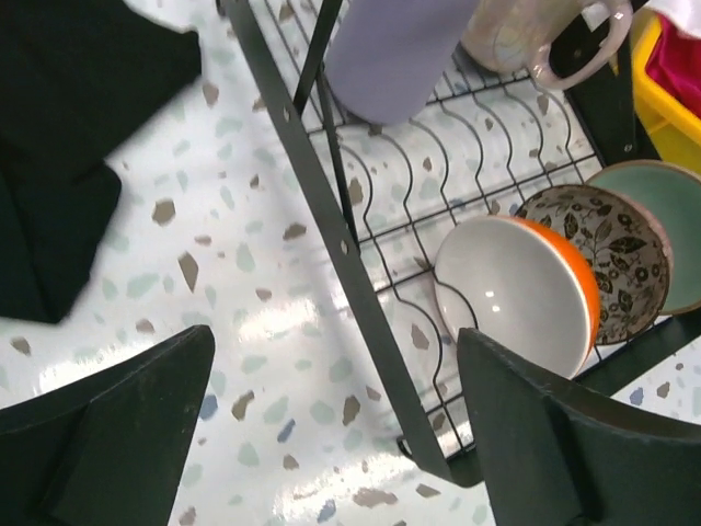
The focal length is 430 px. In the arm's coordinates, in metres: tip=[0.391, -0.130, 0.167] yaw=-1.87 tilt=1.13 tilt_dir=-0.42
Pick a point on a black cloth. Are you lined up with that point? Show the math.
Black cloth: at (89, 68)
Where the gripper would land if lowered vertically: (285, 361)
Offset right in the picture: about -0.145 m
Offset up in the picture: about 0.194 m
Picture right, in the arm's axes = (cos(yaw), sin(yaw)) = (cos(-1.87), sin(-1.87)) = (-0.295, -0.956)
Picture up, in the arm's axes = (-sin(yaw), cos(yaw)) = (0.956, -0.295)
Move = offset right * picture right + offset up * picture up = -0.145 * (-0.295, -0.956) + 0.194 * (0.956, -0.295) = (0.228, 0.081) m
Goal = tip + move = (0.391, -0.130) + (0.228, 0.081) = (0.619, -0.049) m
Distance to move = sqrt(0.228^2 + 0.081^2) = 0.242 m
Lined up (within 0.02 m)? 0.242 >= 0.02, so no
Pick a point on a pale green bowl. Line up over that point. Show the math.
Pale green bowl: at (663, 186)
Where the gripper would land if lowered vertically: (285, 361)
Offset right in the picture: about 0.251 m
Offset up in the picture: about 0.118 m
Picture right, in the arm's axes = (cos(yaw), sin(yaw)) = (cos(-1.87), sin(-1.87)) = (-0.295, -0.956)
Picture up, in the arm's axes = (-sin(yaw), cos(yaw)) = (0.956, -0.295)
Move = offset right * picture right + offset up * picture up = 0.251 * (-0.295, -0.956) + 0.118 * (0.956, -0.295) = (0.039, -0.275) m
Goal = tip + move = (0.391, -0.130) + (0.039, -0.275) = (0.430, -0.405) m
Distance to move = sqrt(0.039^2 + (-0.275)^2) = 0.278 m
Lined up already (within 0.02 m)? 0.278 >= 0.02, so no
